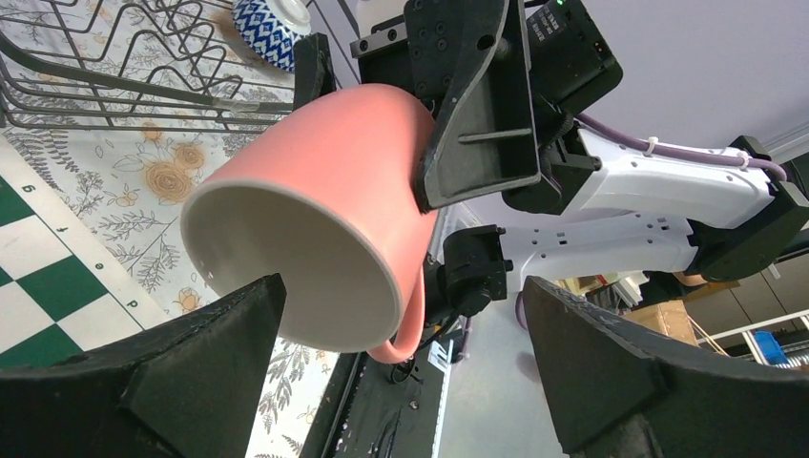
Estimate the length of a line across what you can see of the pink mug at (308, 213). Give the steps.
Actual size ≈ 9.5 cm
Edges: (294, 340), (322, 98)
Size in the image = √((322 − 294)² + (340 − 98)²) = 244 px
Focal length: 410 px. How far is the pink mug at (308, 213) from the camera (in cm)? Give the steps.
Depth = focal length × actual size / size in the image = 410 × 9.5 / 244 = 16.0 cm
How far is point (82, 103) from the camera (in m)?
0.357
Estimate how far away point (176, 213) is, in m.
0.372
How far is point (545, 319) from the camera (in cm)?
12.6
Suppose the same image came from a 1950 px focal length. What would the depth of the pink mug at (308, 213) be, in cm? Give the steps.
Depth = focal length × actual size / size in the image = 1950 × 9.5 / 244 = 75.9 cm
